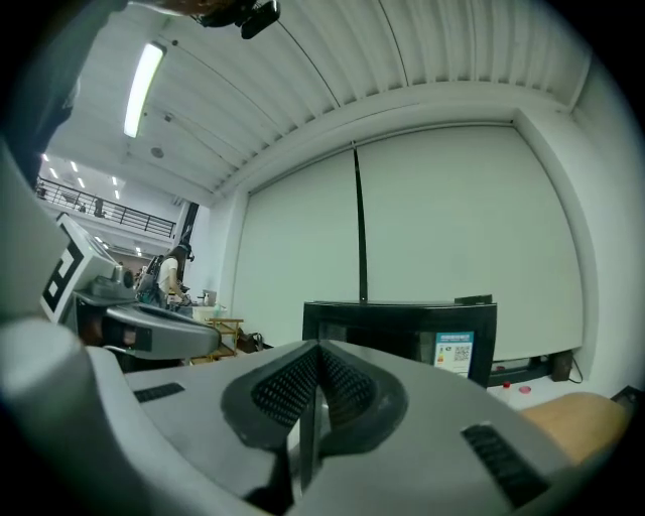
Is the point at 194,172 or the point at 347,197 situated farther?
the point at 194,172

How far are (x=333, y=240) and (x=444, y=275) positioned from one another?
0.86 metres

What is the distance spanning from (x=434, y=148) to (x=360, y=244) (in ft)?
3.48

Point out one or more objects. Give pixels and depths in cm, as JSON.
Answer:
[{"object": "fridge", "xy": [403, 328], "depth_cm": 22.7}]

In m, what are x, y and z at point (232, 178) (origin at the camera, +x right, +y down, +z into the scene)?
(-1.388, -1.298, 1.966)

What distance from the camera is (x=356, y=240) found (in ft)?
3.79

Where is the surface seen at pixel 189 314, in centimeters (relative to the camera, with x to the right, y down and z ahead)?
(-151.6, 58.9, 136.8)

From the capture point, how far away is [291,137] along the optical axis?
56.68 inches

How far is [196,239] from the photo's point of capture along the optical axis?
2651mm

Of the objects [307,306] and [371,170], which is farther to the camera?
[371,170]

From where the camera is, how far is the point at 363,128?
1.15 m

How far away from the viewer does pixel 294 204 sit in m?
1.56

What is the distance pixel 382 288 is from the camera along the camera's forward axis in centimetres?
101.5

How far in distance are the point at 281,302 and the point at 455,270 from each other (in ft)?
4.66

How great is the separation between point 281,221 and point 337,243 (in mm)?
746

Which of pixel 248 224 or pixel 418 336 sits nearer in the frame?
pixel 418 336

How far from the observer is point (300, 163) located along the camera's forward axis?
1.61 meters

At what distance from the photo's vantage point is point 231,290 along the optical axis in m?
1.86
